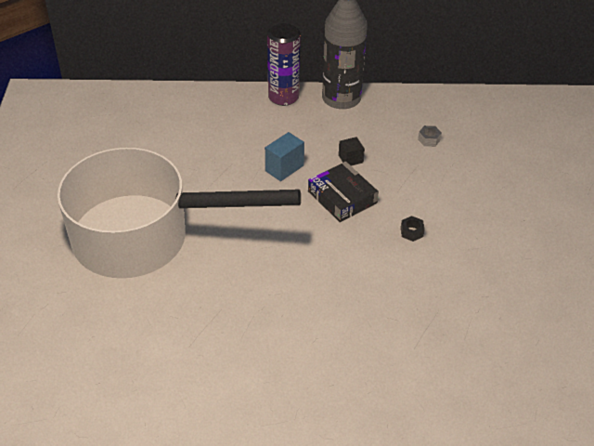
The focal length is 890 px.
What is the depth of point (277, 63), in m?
1.45
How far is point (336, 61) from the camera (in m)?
1.44
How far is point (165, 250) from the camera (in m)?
1.24
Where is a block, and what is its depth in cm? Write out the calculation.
Position in the image: (284, 156)
Edge pixels: (265, 169), (304, 143)
Size in the image = √((304 − 265)² + (169 − 143)²) = 47 px
Real size ≈ 7.2 cm
Distance = focal length × real size / size in the image = 890 × 7.2 / 47 = 136.3 cm
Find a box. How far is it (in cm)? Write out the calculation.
Position in the image: (342, 191)
Edge pixels: (324, 172), (362, 210)
Size in the image = √((362 − 324)² + (210 − 172)²) = 54 px
Real size ≈ 8.5 cm
Distance = focal length × real size / size in the image = 890 × 8.5 / 54 = 140.1 cm
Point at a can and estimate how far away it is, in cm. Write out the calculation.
Position in the image: (283, 63)
Edge pixels: (284, 23), (284, 105)
Size in the image = 105 − 23 = 82 px
Real size ≈ 13.9 cm
Distance = focal length × real size / size in the image = 890 × 13.9 / 82 = 150.9 cm
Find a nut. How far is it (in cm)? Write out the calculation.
Position in the image: (430, 136)
Edge pixels: (418, 134), (440, 138)
Size in the image = √((440 − 418)² + (138 − 134)²) = 22 px
Real size ≈ 3.6 cm
Distance = focal length × real size / size in the image = 890 × 3.6 / 22 = 145.6 cm
